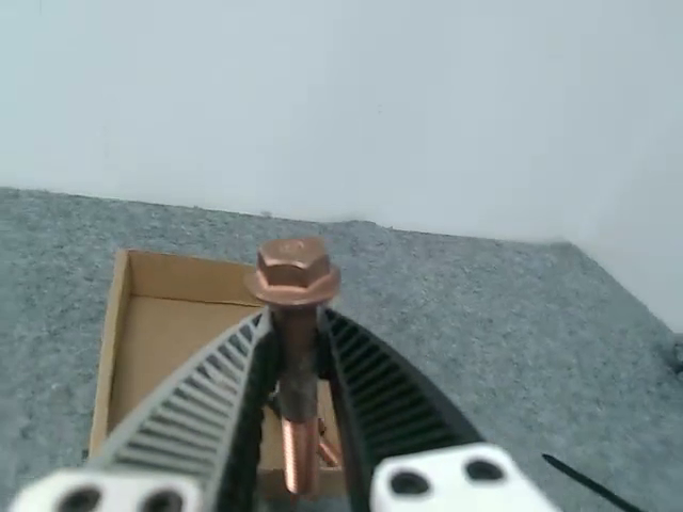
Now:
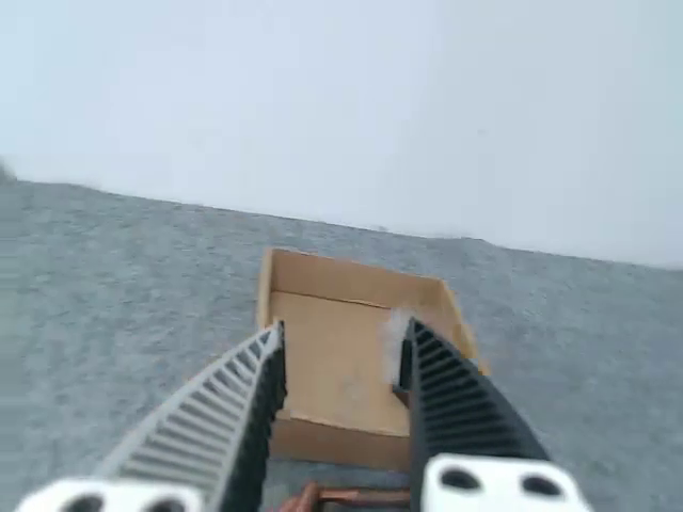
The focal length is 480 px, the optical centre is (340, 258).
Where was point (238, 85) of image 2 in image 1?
[83, 51]
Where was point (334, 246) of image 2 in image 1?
[213, 238]
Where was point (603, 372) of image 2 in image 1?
[489, 357]
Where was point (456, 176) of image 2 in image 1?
[346, 157]
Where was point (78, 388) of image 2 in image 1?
out of view
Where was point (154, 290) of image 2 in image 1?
out of view
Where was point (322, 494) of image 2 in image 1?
out of view
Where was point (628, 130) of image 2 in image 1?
[513, 110]
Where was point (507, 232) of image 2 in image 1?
[401, 213]
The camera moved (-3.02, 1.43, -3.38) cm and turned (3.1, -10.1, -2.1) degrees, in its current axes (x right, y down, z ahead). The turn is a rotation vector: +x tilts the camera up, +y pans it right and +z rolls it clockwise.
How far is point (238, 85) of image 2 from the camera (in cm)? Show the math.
Same point in image 1: (83, 51)
Lens distortion: small
Without the rotation = (83, 51) rotated by (-3.1, 10.1, 2.1) degrees = (194, 88)
Parallax in x = 194 - 238 = -44 px
Pixels from centre = 194 - 340 = -146 px
Depth = (focal length * move right - pixels from centre * move ahead) / parallax = (480 * (-3.02) - (-146) * (-3.38)) / (-44) = (-1449.6 - 493.48) / (-44) = -1943.08 / (-44) = 44.2 cm
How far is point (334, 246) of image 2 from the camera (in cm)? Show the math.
Same point in image 1: (213, 238)
Lens distortion: small
Without the rotation = (213, 238) rotated by (-3.1, 10.1, 2.1) degrees = (301, 261)
Parallax in x = 301 - 334 = -33 px
Pixels from centre = 301 - 340 = -39 px
Depth = (focal length * move right - pixels from centre * move ahead) / parallax = (480 * (-3.02) - (-39) * (-3.38)) / (-33) = (-1449.6 - 131.82) / (-33) = -1581.42 / (-33) = 47.9 cm
